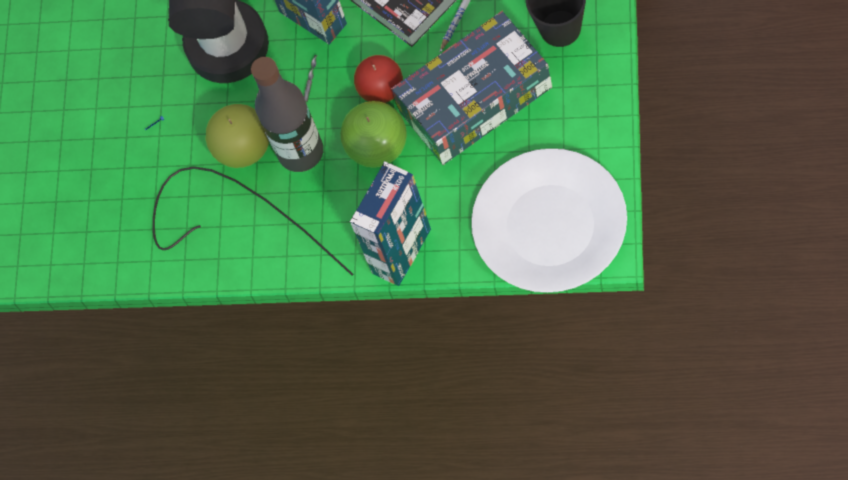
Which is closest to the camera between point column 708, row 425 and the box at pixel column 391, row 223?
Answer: The box at pixel column 391, row 223.
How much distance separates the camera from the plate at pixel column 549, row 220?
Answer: 2.67 m.
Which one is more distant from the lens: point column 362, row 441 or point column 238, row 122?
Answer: Point column 362, row 441.
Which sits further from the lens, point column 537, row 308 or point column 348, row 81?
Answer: Point column 537, row 308.
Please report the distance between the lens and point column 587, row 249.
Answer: 2.65 m.
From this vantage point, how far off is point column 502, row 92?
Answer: 2.67 m.
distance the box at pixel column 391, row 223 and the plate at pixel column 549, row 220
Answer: 0.23 m.
